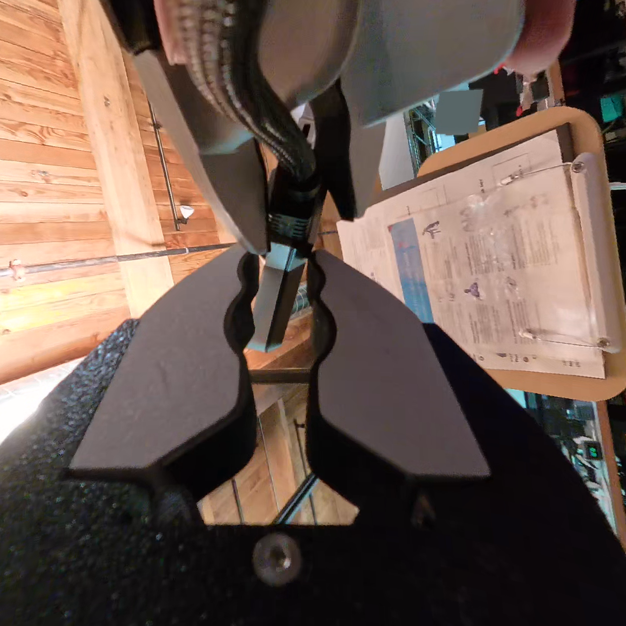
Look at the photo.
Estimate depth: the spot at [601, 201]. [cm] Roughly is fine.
It's roughly 44 cm from the lens.
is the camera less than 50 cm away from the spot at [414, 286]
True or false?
false
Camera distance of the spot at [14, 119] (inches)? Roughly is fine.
Looks like 89 in.
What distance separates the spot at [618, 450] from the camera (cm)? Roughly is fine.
177 cm, roughly.
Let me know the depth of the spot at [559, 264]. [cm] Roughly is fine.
It's 48 cm away.
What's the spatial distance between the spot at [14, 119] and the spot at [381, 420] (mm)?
I get 3129 mm.
